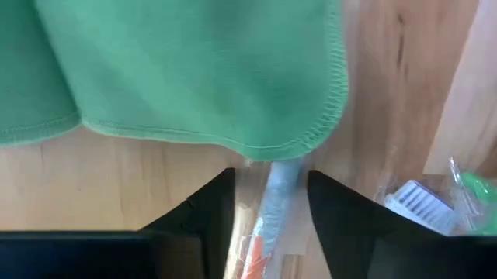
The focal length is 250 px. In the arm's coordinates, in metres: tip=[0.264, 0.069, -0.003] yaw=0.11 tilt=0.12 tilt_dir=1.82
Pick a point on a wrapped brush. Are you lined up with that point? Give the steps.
Wrapped brush: at (273, 203)
Going straight down, the gripper lands at: (273, 185)
Gap right in the picture ≈ 0.000 m
Gap up in the picture ≈ -0.006 m
Picture right, in the arm's axes = (cos(yaw), sin(yaw)) = (cos(0.11), sin(0.11)) = (0.994, 0.110)
Picture up, in the arm's axes = (-sin(yaw), cos(yaw)) = (-0.110, 0.994)
Move = gap right * picture right + gap up * picture up = 0.000 * (0.994, 0.110) + (-0.006) * (-0.110, 0.994) = (0.001, -0.006) m
Goal = tip + move = (0.264, 0.069) + (0.001, -0.006) = (0.265, 0.063) m
Length of the move = sqrt(0.001^2 + (-0.006)^2) = 0.006 m
Lined up (within 0.02 m)? 0.006 < 0.02, so yes
